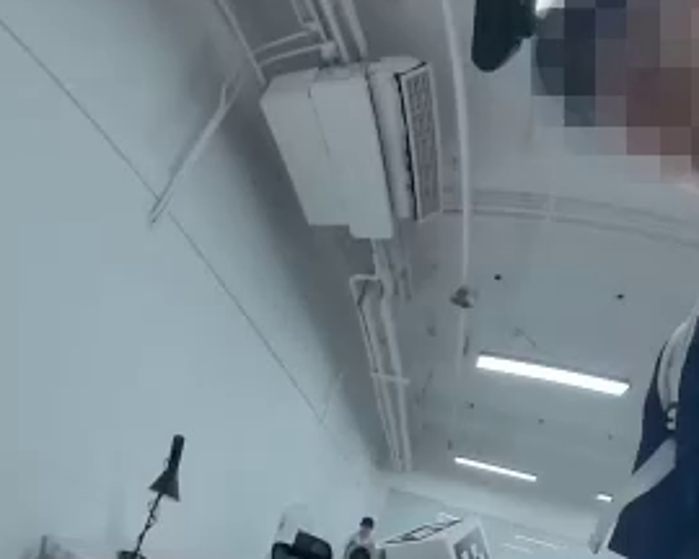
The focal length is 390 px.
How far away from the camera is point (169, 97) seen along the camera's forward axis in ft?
5.42

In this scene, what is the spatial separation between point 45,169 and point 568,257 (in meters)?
3.54

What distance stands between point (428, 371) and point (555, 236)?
2.82 metres

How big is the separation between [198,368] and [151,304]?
17.99 inches

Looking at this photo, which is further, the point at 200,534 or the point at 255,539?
the point at 255,539

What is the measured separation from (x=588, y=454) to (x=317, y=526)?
474.9 cm

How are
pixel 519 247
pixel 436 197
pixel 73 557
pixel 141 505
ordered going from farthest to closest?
pixel 519 247 > pixel 436 197 > pixel 141 505 > pixel 73 557

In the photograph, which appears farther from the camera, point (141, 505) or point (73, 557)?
point (141, 505)

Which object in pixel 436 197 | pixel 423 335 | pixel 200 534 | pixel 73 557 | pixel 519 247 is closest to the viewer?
pixel 73 557

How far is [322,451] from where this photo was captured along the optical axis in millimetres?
3618

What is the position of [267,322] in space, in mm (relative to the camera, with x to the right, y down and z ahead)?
(-509, 258, 2500)

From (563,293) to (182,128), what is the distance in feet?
11.00

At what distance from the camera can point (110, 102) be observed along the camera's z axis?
1.34m

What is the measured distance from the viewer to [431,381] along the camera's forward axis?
5712mm

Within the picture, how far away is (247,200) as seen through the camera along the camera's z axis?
88.70 inches

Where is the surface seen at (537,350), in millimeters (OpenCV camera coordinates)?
(2115, 675, 4467)

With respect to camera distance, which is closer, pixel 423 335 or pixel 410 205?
pixel 410 205

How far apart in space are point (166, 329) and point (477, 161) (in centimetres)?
218.8

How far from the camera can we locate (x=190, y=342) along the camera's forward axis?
1.76 meters

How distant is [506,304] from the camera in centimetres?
404.2

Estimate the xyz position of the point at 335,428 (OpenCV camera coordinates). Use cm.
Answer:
(-9.8, 150.6, 390.9)

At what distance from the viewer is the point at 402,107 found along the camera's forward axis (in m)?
1.95

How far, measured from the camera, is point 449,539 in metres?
0.22
